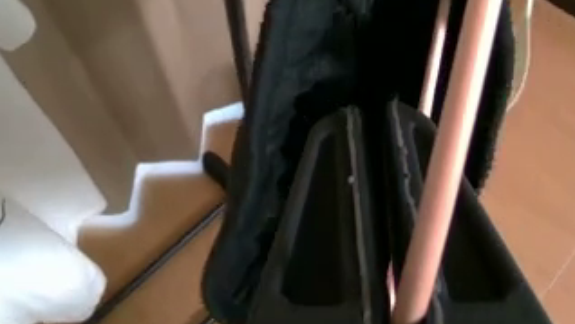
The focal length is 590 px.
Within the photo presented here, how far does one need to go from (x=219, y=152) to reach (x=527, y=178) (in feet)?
2.279

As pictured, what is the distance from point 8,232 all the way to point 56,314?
0.753 feet

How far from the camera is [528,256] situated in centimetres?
118.6

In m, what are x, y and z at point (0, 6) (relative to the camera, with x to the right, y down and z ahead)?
(-0.293, -0.161, 0.622)

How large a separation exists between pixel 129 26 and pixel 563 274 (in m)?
0.960

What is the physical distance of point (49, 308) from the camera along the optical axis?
79.7 centimetres

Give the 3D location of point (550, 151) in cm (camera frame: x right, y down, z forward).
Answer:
(61.0, -2.6, 130.5)

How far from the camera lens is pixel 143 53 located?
1.069m

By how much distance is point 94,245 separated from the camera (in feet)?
4.126

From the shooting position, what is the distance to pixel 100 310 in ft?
3.852

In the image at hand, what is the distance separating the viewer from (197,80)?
125.2 centimetres

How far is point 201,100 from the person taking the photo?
1.298 m

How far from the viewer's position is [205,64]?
1233 millimetres

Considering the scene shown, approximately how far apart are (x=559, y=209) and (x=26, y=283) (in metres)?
1.037

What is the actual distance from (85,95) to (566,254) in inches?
39.11

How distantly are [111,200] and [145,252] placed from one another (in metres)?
0.129

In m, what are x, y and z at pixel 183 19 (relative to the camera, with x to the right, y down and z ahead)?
(-0.188, -0.267, 1.099)

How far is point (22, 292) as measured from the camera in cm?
72.2
